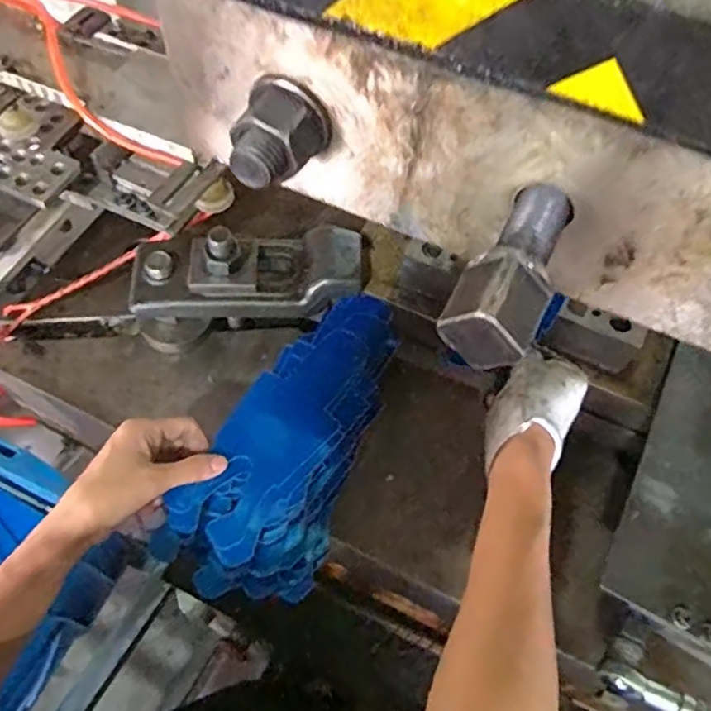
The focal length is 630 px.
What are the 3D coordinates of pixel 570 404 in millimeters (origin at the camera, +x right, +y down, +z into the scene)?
(143, 33, 423)

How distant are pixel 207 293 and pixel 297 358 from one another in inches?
3.95

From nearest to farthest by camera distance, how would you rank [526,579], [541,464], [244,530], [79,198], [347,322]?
[526,579] → [541,464] → [244,530] → [347,322] → [79,198]

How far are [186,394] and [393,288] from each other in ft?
0.687

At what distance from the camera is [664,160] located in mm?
240

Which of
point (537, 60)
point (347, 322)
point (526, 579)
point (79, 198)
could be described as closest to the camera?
point (537, 60)

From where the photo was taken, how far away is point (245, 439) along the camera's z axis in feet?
1.542

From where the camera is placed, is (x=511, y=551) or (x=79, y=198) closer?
(x=511, y=551)

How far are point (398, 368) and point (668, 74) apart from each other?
39.1 cm

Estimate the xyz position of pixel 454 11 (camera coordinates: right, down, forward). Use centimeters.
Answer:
(3.7, -12.7, 23.5)

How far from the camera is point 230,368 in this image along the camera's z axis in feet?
1.955

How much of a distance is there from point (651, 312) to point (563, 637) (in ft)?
0.974

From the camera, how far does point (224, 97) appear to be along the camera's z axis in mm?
319

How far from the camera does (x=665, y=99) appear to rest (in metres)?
0.223

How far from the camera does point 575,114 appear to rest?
0.793ft

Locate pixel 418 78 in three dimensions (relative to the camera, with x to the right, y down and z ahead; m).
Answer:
(0.026, -0.113, 0.259)

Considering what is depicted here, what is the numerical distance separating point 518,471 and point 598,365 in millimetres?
184

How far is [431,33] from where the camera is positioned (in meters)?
0.247

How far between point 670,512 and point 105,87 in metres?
0.522

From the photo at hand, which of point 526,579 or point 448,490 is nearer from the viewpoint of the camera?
point 526,579

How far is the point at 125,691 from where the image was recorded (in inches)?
46.42

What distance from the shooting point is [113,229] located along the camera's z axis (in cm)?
66.0

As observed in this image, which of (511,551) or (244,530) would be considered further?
(244,530)
